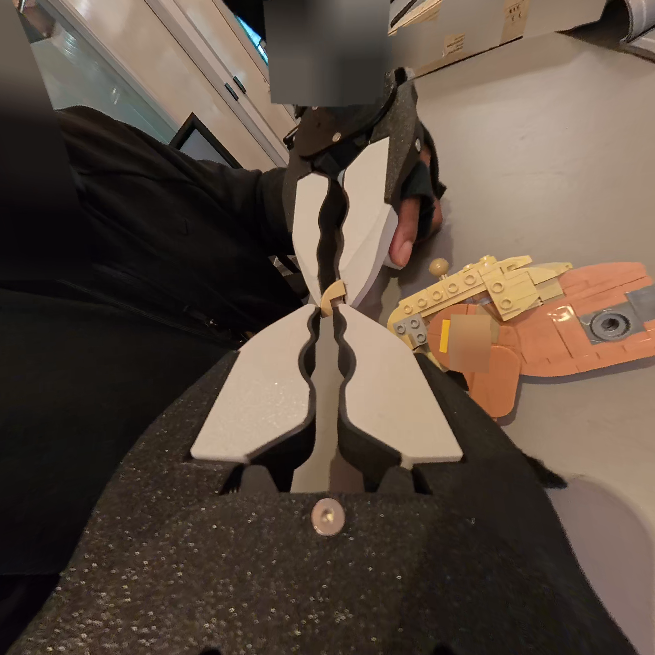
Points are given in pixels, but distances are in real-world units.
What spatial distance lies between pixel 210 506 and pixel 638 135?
0.296 metres

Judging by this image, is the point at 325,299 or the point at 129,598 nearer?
the point at 129,598

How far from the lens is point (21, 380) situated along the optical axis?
0.202m

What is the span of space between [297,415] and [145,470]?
0.035 metres

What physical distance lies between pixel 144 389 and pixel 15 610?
0.169 meters

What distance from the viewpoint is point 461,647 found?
0.037 meters

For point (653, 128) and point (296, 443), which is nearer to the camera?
point (296, 443)

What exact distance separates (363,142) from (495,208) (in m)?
0.125

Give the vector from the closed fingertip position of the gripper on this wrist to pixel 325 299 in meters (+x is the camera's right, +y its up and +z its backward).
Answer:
(-0.001, 0.006, 0.000)

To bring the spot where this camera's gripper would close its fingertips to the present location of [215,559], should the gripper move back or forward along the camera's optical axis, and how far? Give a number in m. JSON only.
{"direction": "back", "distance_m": 0.100}

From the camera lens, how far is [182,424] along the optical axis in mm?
70

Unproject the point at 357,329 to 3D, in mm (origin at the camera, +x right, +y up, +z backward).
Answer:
(12, -1, -107)

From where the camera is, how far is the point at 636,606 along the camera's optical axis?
88 mm

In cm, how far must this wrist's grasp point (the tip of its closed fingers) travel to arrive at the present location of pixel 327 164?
10.1

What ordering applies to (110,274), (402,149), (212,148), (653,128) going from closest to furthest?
1. (402,149)
2. (653,128)
3. (110,274)
4. (212,148)

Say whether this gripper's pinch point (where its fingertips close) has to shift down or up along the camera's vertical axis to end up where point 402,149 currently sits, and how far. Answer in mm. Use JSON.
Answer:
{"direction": "up", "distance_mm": 82}

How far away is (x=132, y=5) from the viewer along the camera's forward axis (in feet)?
7.160

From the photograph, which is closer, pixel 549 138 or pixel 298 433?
pixel 298 433

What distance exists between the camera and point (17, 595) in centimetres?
20.0

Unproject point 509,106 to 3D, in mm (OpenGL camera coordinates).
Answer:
(183, 222, -276)

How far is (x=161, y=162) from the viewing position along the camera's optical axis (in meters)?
0.340

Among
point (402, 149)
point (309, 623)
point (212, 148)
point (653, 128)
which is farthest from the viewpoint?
point (212, 148)

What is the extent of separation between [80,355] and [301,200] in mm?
220

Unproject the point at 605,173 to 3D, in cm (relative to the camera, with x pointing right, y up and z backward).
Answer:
(17.7, 9.8, -17.5)

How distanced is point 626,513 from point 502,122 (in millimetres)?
324

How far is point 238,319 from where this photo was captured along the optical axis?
33.9 centimetres

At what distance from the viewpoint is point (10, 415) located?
0.630ft
